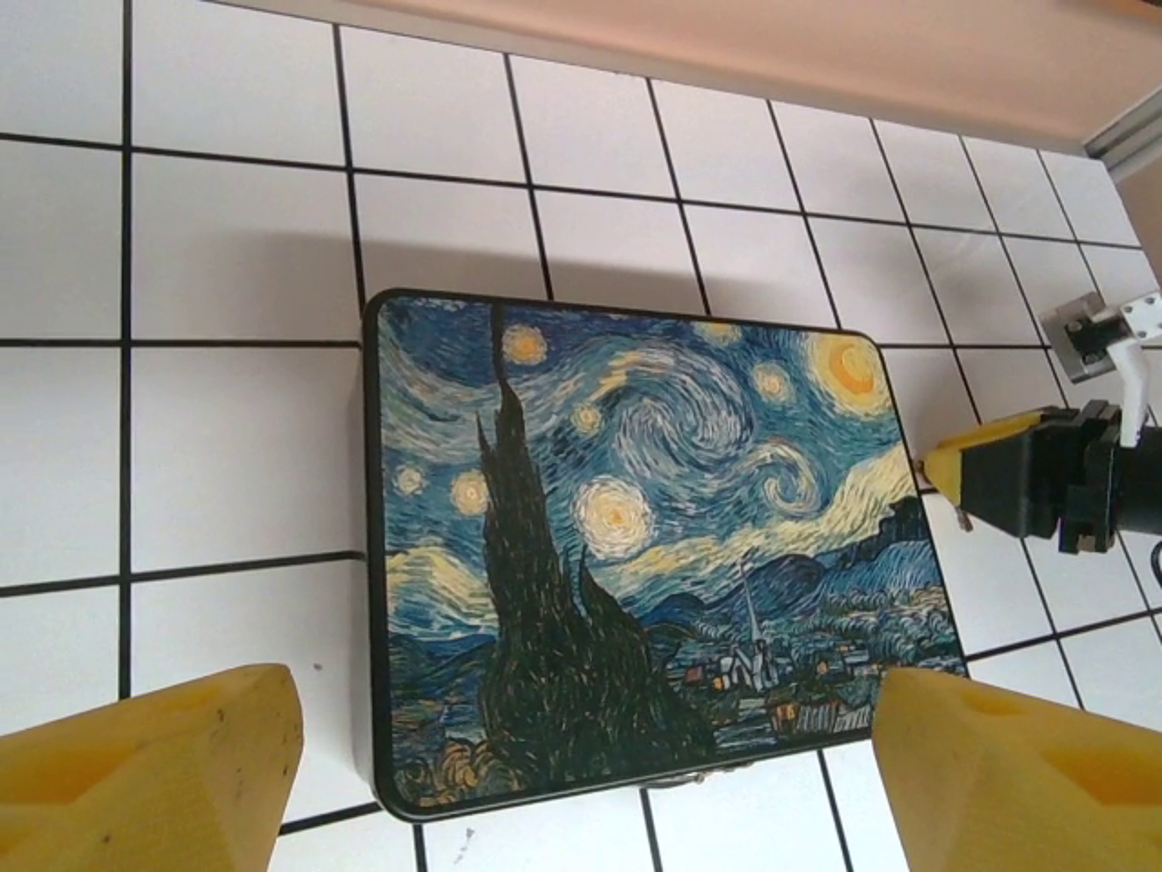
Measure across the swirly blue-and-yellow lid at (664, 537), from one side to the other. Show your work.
Physical span ~ 17.6 cm
Opposite edges: (659, 316), (670, 777)
Apparent span = sqrt((670 - 659)**2 + (777 - 316)**2) = 461 px
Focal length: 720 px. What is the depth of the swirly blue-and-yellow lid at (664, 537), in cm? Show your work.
Depth = focal length * physical span / apparent span = 720 * 17.6 / 461 = 27.5 cm
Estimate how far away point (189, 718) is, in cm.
7.5
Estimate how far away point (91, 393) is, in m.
0.291
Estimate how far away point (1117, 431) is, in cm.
36.5
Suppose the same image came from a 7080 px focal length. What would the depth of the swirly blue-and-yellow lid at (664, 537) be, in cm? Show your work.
Depth = focal length * physical span / apparent span = 7080 * 17.6 / 461 = 270.3 cm
